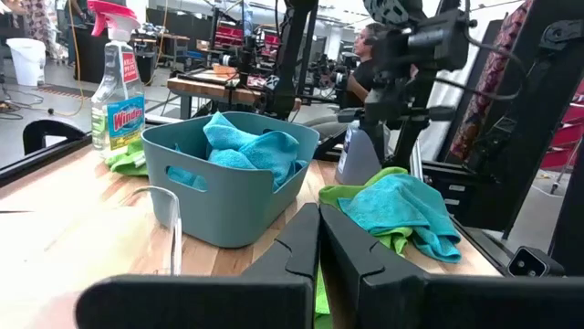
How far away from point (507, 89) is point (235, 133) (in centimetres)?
224.7

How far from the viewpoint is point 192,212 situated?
1.249ft

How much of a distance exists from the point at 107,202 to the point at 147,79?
19.533 ft

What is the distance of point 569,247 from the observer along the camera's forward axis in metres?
2.001

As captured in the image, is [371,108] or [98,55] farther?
[98,55]

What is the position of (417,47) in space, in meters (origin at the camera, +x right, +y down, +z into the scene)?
(0.178, -0.171, 0.422)

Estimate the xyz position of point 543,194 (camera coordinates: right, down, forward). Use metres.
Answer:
(3.021, 0.328, 3.535)

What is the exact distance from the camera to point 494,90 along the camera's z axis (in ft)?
8.006

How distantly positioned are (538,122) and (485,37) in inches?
61.23

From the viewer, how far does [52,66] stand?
4787 mm

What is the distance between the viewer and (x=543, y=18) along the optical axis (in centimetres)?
185.4

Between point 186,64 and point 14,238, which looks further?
point 186,64

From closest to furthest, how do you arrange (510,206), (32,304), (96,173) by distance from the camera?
(32,304) → (96,173) → (510,206)

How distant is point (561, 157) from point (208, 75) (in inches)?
159.65

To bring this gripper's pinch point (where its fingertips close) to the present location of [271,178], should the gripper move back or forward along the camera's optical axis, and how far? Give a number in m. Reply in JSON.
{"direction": "forward", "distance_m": 0.274}

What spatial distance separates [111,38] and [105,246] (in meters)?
0.367

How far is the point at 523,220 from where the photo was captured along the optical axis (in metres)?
2.760

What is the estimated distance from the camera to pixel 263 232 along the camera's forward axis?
0.438 m

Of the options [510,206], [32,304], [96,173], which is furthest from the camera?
[510,206]

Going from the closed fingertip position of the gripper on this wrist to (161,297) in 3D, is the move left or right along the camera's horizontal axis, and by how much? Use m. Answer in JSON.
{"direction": "left", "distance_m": 0.025}

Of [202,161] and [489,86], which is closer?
[202,161]

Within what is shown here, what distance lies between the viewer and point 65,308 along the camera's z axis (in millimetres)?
272

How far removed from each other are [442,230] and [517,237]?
262.8cm

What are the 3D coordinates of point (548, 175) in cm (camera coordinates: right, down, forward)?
(308.5, 9.6, 353.3)

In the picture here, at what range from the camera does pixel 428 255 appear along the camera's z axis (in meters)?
0.454

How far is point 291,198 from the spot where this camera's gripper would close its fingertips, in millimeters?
405

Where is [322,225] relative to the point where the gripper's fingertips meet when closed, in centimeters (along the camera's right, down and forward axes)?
(-0.2, -0.2, -2.2)
